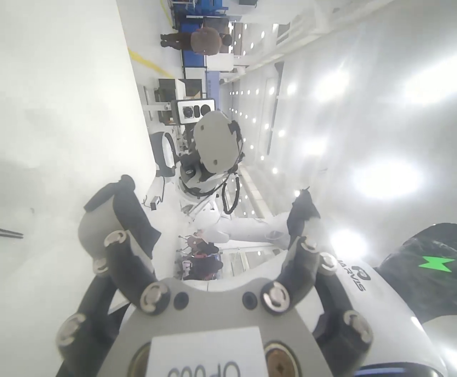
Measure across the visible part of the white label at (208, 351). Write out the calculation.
Actual size ≈ 3.4 cm
Endpoints: (150, 351), (263, 351)
Size in pixels = 263 - 150 = 113 px
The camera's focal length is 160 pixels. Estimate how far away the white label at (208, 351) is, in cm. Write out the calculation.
Depth = focal length × actual size / size in pixels = 160 × 3.4 / 113 = 4.8 cm
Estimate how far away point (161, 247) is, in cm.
257.9
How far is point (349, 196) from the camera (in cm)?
295.0
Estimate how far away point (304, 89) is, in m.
4.10
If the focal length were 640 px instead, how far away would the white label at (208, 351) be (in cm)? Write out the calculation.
Depth = focal length × actual size / size in pixels = 640 × 3.4 / 113 = 19.3 cm
